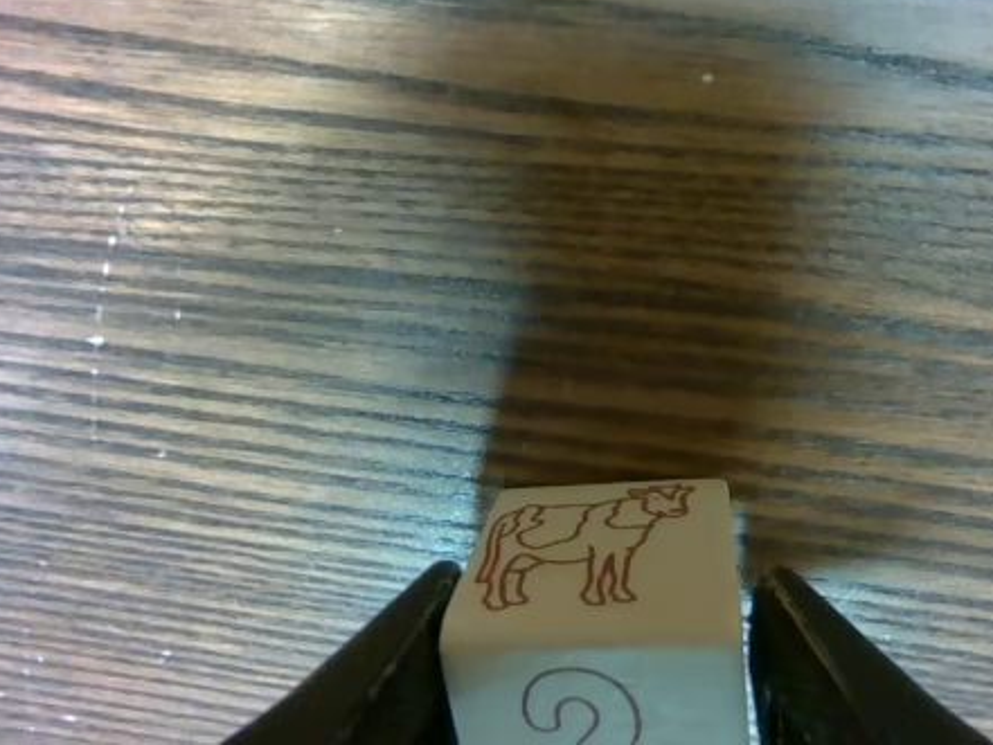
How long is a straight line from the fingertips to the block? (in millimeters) 20 millimeters
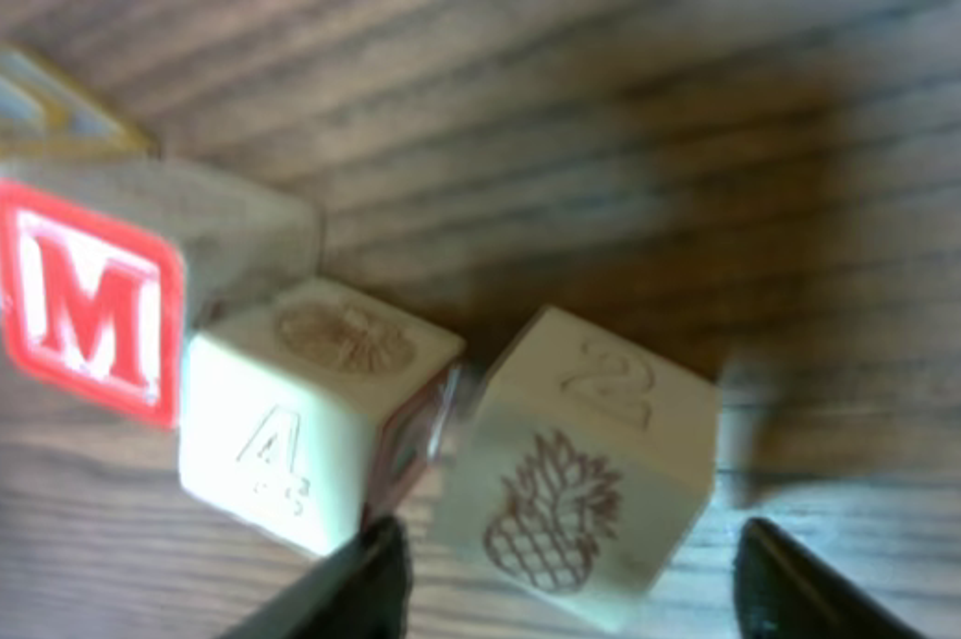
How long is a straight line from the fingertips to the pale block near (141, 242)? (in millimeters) 74 millimeters
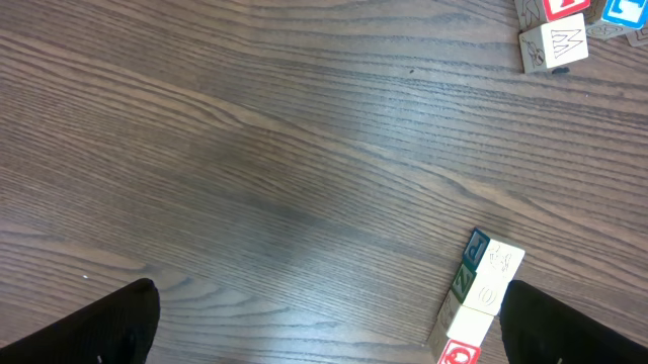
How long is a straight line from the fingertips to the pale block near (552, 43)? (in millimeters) 246 millimeters
